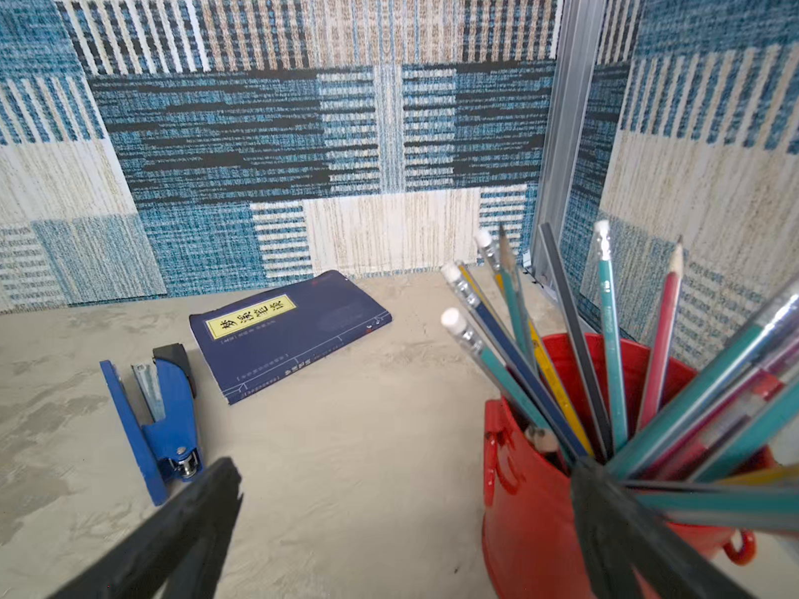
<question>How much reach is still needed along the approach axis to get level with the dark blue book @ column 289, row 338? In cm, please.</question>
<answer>The dark blue book @ column 289, row 338 is 24.1 cm ahead.</answer>
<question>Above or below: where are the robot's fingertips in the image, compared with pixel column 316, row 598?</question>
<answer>The robot's fingertips appear above pixel column 316, row 598 in the image.</answer>
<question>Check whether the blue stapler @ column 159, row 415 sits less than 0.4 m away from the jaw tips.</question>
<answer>yes</answer>
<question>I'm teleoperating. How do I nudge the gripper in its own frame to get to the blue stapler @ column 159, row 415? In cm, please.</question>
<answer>The gripper should go 18.7 cm to the left, 10.6 cm down and 13.3 cm forward.</answer>
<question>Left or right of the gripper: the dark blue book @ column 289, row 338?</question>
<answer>Pretty sure it's left.</answer>
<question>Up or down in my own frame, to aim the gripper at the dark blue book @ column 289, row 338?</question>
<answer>The gripper should go down.</answer>
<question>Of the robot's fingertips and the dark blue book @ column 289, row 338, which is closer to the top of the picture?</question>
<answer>The dark blue book @ column 289, row 338 is nearer the top of the picture than the robot's fingertips.</answer>
